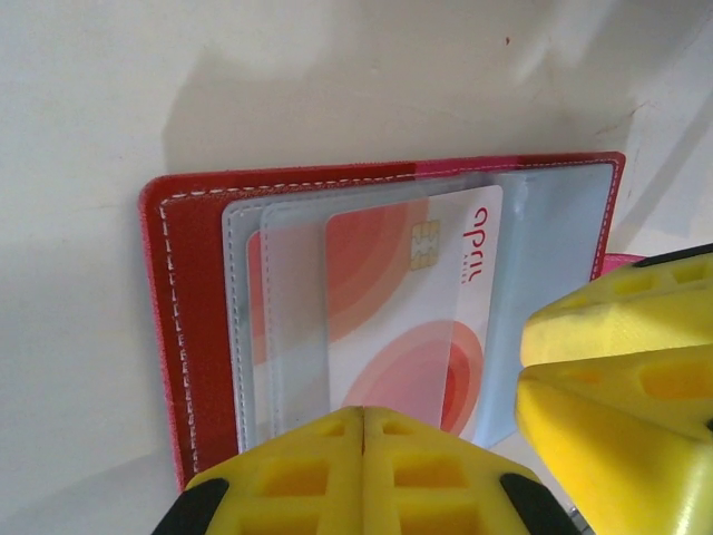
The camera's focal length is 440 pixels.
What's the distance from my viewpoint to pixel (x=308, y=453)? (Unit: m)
0.072 m

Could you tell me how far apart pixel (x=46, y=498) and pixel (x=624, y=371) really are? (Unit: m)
0.107 m

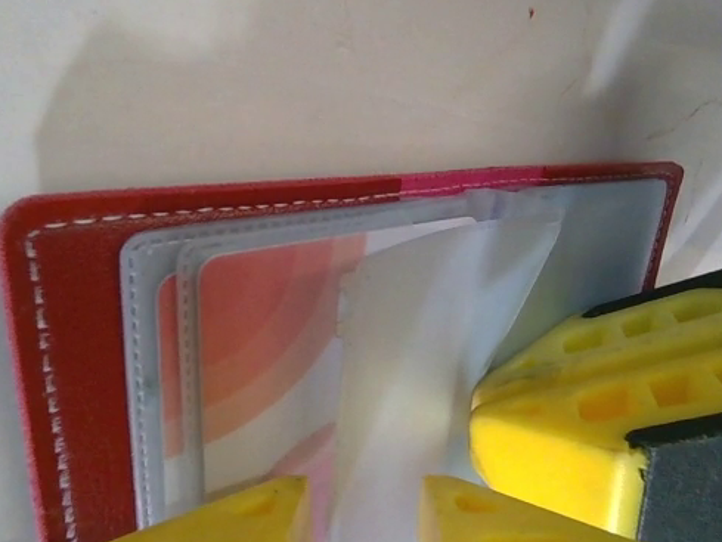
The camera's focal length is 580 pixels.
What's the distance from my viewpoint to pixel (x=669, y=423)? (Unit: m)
0.095 m

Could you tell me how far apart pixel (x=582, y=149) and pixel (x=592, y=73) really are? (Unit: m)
0.017 m

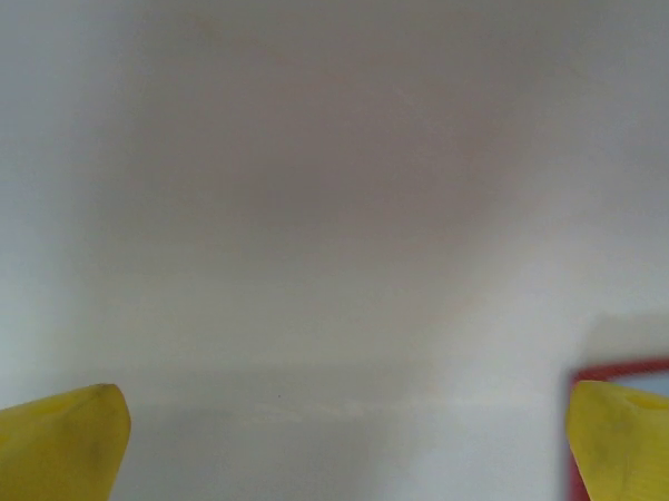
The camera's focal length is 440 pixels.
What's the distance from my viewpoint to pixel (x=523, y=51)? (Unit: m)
0.148 m

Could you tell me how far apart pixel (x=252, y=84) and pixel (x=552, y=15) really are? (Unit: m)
0.106 m

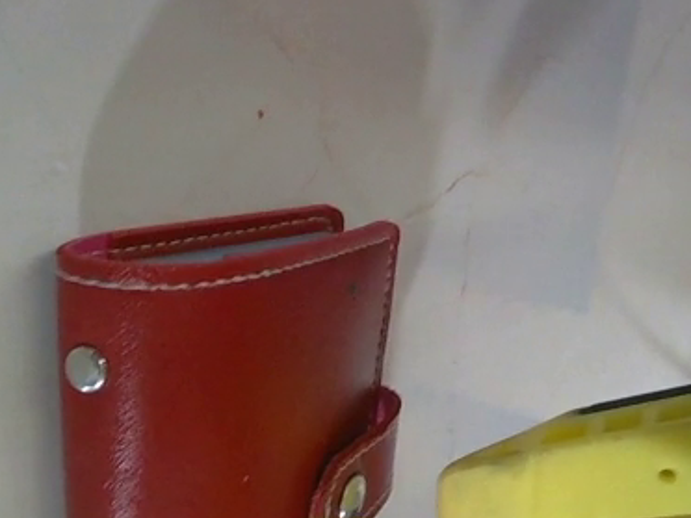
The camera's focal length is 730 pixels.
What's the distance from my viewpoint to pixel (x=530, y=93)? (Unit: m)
0.234 m

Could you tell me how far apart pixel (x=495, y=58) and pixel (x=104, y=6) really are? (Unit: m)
0.129 m

